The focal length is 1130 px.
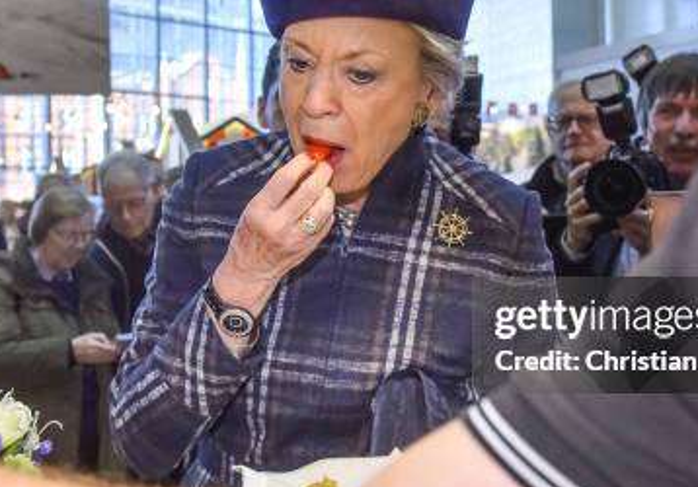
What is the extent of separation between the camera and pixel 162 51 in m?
17.5

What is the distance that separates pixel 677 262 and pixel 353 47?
97 centimetres

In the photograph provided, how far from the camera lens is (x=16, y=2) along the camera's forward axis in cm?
326

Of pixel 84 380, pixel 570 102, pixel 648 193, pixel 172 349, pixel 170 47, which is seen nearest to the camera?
pixel 172 349

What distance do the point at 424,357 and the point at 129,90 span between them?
1630 cm

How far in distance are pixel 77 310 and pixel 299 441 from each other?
2.44m

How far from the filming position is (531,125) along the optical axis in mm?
8740

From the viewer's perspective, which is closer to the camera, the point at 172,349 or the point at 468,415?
the point at 468,415

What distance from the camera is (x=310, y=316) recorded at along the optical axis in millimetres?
1463

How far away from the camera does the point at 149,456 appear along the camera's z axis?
4.71 ft

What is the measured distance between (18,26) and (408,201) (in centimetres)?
210

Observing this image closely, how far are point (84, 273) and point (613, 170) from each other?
7.12 feet

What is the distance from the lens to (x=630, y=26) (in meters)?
12.5

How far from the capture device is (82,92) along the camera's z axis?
135 inches

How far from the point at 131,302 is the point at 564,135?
1.76 meters

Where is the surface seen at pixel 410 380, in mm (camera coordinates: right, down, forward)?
(76, 169, 1405)

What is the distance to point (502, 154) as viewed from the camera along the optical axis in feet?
28.1

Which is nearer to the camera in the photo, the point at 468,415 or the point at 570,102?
the point at 468,415

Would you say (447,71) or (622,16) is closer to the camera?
(447,71)

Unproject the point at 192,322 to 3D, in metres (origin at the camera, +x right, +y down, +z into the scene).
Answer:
(-0.19, 0.10, 1.38)

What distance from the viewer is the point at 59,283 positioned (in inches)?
147

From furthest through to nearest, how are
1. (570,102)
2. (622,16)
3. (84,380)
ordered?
(622,16) > (84,380) > (570,102)

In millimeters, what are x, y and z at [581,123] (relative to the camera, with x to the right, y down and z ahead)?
(596, -307, 2882)
